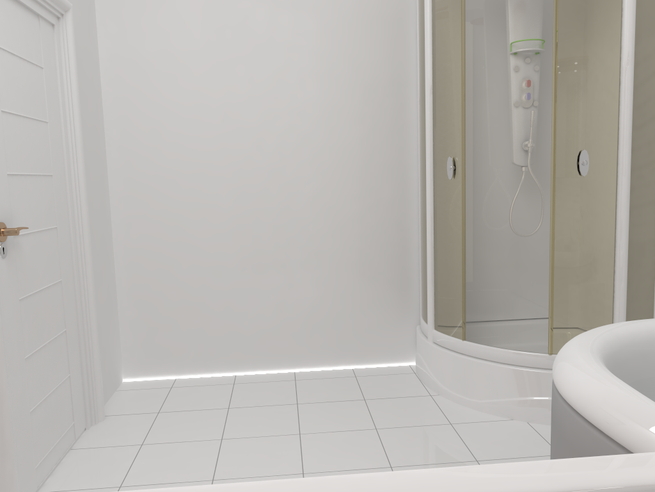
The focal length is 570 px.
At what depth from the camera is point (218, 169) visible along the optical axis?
3086 mm

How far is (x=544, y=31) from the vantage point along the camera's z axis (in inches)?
123

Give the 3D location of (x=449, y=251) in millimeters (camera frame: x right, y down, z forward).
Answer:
(589, 26, 2726)

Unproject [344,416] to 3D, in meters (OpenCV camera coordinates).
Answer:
(0.08, 0.79, 2.61)

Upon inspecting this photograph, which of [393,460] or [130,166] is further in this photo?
[130,166]

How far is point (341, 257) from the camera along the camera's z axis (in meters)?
3.20

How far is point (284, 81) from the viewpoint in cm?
306

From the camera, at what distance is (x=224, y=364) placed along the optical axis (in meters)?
3.21

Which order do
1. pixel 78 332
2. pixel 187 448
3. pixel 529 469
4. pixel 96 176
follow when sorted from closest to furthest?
pixel 529 469 → pixel 187 448 → pixel 78 332 → pixel 96 176

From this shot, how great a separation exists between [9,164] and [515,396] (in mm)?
2213

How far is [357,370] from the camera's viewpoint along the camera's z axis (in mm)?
3231

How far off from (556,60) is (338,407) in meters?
1.81

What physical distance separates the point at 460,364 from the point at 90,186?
197 centimetres

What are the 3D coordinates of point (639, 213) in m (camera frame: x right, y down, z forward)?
(1.30, -0.14, 2.37)

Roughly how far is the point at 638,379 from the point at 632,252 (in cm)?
100

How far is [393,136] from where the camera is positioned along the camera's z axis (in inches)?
124

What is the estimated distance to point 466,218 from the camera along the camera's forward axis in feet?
10.5

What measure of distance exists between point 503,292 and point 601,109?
50.2 inches

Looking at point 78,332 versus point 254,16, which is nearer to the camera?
point 78,332

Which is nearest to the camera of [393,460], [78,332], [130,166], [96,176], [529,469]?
[529,469]

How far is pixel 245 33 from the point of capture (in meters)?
3.02

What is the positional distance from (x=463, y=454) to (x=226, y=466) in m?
0.92

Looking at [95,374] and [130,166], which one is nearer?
[95,374]
